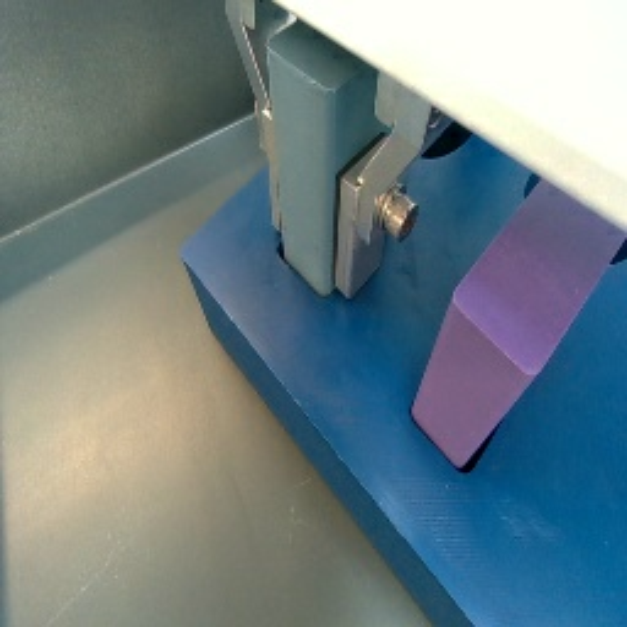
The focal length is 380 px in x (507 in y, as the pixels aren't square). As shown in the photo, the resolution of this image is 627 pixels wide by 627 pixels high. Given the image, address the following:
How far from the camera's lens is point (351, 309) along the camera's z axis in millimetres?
142

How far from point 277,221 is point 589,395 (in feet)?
0.379

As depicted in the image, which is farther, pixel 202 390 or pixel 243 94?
pixel 243 94

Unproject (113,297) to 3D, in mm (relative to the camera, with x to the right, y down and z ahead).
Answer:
(-107, -7, 211)

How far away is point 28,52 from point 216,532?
0.210 m

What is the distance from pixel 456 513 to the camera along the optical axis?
0.112 meters

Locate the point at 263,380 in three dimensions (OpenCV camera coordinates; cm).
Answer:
(-1.7, 2.0, 15.5)

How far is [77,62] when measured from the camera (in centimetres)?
21.3

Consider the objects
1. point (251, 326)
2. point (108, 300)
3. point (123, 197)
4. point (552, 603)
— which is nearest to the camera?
point (552, 603)

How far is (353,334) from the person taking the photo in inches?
5.41

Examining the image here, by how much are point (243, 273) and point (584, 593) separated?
13.1 centimetres

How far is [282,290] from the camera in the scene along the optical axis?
147 millimetres

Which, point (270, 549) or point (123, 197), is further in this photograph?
point (123, 197)

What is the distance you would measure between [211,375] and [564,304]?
0.495 ft

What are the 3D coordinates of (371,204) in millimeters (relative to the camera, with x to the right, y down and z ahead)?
(19, -24, 112)

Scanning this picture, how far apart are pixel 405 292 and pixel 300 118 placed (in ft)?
0.211

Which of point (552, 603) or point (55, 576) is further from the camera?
point (55, 576)

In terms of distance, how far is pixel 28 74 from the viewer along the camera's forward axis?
206mm

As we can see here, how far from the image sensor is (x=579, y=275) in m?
0.082

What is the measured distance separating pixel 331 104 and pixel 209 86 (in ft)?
0.601

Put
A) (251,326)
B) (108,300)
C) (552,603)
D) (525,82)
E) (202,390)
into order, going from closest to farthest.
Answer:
(525,82) < (552,603) < (251,326) < (202,390) < (108,300)

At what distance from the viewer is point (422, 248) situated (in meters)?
0.151

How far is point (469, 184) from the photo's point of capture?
166 mm
